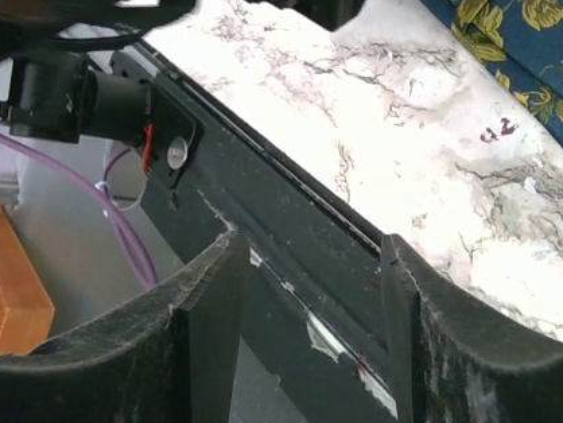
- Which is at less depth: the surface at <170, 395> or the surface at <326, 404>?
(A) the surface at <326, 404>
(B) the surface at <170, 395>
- B
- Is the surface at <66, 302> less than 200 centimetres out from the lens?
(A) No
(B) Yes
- B
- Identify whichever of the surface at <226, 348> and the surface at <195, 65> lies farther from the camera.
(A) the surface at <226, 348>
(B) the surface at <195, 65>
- B
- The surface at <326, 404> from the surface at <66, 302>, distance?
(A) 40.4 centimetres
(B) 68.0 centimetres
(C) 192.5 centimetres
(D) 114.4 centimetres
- A
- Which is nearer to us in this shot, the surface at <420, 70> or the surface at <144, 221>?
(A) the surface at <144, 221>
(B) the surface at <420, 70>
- B
